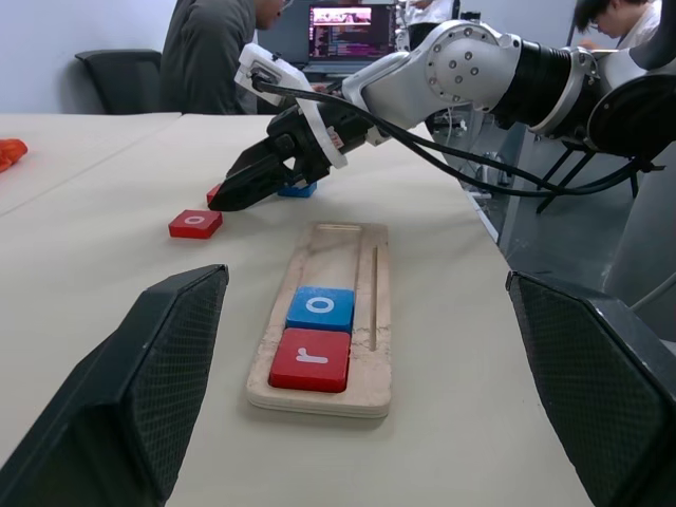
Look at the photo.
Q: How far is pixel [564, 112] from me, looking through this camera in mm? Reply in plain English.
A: Roughly 289 mm from the viewpoint.
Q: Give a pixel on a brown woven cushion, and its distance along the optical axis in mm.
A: I don't see any brown woven cushion in this image.
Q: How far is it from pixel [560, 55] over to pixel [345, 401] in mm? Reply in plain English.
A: Best guess: 274 mm.
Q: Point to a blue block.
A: [299, 190]
